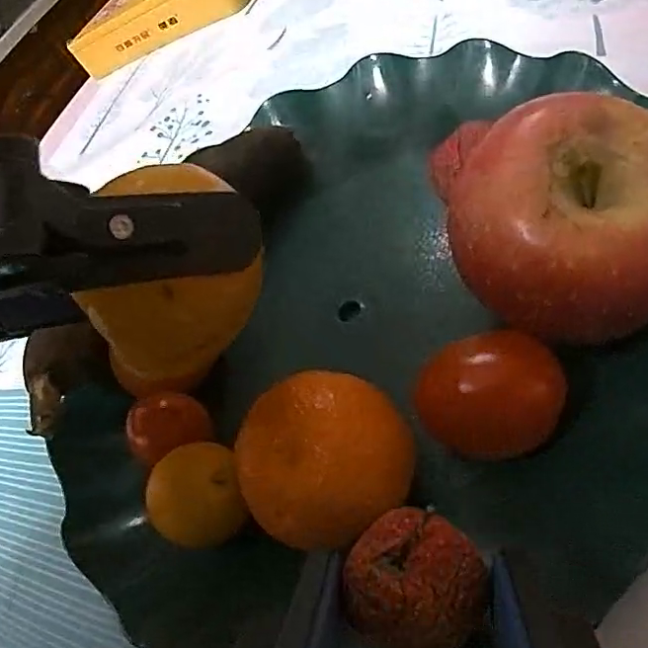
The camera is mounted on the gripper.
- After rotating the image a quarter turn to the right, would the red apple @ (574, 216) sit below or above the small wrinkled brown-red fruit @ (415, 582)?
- below
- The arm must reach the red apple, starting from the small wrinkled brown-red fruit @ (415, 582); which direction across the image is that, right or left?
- right
